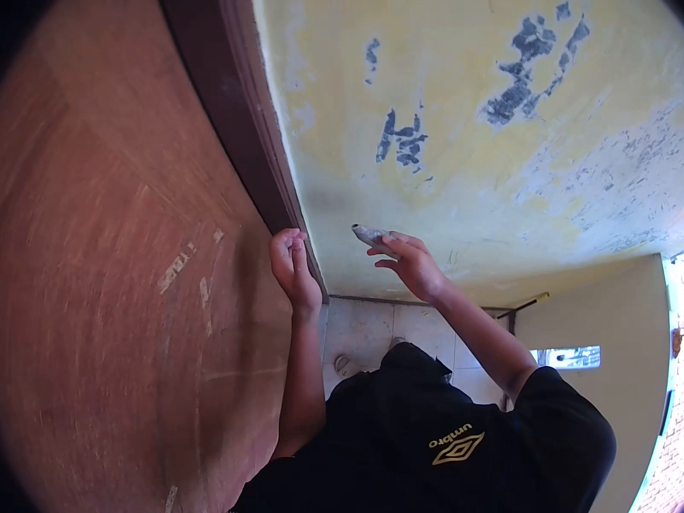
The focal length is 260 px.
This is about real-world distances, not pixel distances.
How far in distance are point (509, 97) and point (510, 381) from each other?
43.1cm

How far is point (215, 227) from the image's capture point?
1.102 feet

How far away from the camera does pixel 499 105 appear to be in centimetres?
25.1

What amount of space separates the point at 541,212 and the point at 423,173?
0.292m

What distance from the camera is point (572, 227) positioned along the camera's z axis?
1.490 feet

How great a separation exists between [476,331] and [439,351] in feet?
3.748

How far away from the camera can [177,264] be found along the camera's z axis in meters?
0.254

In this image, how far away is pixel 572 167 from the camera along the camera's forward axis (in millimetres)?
295

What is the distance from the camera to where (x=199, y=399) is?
29.1 centimetres

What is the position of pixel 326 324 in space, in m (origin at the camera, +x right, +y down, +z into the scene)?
(-0.088, 0.385, 1.454)

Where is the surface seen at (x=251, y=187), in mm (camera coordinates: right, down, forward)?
(-158, -120, 427)

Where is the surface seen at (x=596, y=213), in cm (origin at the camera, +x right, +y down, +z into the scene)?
(57.6, -10.7, 38.0)

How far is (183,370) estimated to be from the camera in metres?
0.263

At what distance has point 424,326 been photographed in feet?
4.793

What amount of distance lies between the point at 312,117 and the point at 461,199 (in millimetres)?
322

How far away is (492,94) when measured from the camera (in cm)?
23.8

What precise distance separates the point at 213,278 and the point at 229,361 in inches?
6.25
